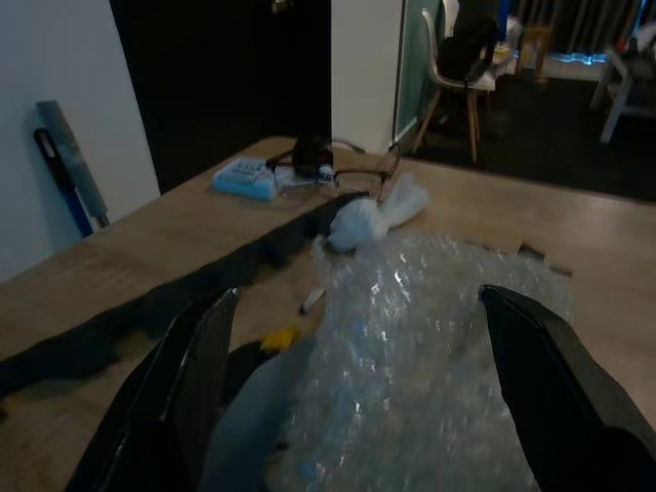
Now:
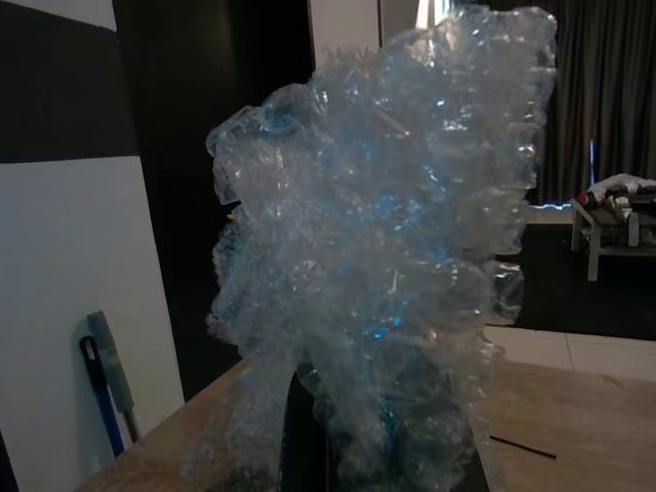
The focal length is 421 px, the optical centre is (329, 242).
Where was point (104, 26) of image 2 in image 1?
out of view
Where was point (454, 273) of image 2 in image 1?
moved
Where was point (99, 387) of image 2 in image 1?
[66, 189]
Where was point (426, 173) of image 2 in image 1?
out of view
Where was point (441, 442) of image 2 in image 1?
on the gripper
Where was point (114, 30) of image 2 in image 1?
out of view
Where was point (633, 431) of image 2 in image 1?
out of view
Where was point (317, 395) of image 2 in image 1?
on the gripper
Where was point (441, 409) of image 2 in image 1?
on the gripper
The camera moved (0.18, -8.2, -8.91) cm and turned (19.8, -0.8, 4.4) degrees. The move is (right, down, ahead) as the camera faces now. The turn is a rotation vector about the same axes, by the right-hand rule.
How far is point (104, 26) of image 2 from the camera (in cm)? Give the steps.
In image 1: out of view, so can't triangulate
Depth ≈ 82.6 cm
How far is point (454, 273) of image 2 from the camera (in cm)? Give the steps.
In image 1: it moved, so can't triangulate
Depth ≈ 7.8 cm
